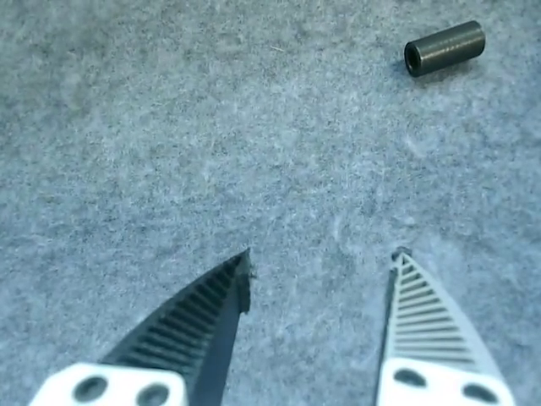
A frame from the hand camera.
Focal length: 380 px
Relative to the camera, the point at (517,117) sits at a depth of 19.3 cm.
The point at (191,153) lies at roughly 20.6 cm from the camera.
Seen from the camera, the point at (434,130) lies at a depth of 19.6 cm.
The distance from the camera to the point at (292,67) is 20.8 cm.
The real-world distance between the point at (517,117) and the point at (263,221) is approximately 13.9 cm.
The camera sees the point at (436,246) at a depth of 18.6 cm.
